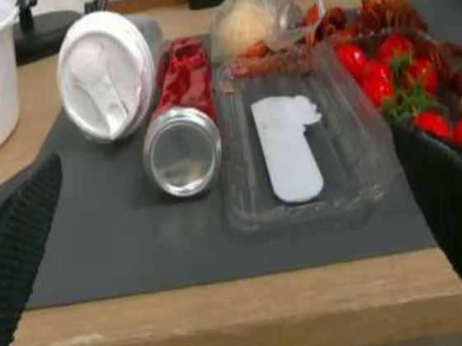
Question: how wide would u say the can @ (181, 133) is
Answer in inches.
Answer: 2.1 in

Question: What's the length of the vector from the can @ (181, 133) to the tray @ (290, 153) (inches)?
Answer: 3.6 in

